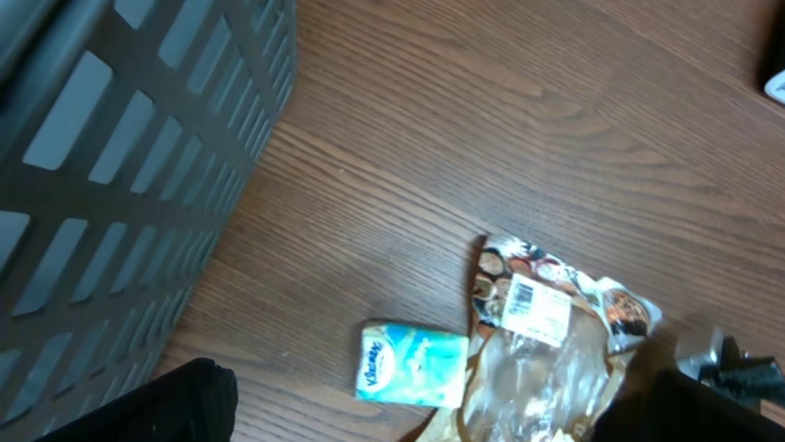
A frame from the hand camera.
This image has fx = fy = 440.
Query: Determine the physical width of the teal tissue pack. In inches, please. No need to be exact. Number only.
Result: 3
